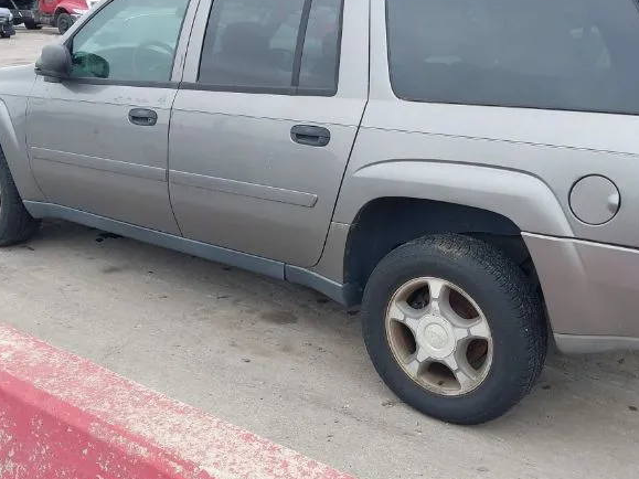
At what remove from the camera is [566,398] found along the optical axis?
3.47 metres

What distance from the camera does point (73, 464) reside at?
197 centimetres

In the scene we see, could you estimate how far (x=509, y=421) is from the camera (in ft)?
10.8

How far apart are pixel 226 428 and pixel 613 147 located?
1654 millimetres

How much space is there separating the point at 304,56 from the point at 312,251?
0.90 m

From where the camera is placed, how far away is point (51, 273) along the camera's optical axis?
4972mm

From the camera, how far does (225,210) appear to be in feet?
12.7

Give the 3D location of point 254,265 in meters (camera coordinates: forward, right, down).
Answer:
(3.92, -0.33, 0.13)

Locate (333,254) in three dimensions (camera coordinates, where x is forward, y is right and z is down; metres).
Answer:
(3.52, 0.07, 0.07)

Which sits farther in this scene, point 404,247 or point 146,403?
point 404,247

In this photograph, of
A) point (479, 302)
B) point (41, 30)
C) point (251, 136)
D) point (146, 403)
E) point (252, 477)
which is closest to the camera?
point (252, 477)

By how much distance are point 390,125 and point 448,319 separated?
84 cm

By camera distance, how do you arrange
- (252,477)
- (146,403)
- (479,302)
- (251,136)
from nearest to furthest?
(252,477) → (146,403) → (479,302) → (251,136)

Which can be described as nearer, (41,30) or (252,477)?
(252,477)

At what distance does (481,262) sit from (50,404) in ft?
5.55

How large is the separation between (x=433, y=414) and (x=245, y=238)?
128cm

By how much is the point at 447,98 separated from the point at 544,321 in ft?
3.22

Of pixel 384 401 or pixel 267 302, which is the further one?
pixel 267 302

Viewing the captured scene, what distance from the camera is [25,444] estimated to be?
6.87ft

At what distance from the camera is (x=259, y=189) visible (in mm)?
3667

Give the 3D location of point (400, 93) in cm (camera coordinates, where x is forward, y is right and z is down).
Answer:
(325, 34, -62)

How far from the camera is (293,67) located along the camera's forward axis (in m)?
3.61

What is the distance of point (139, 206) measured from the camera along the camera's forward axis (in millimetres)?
4325
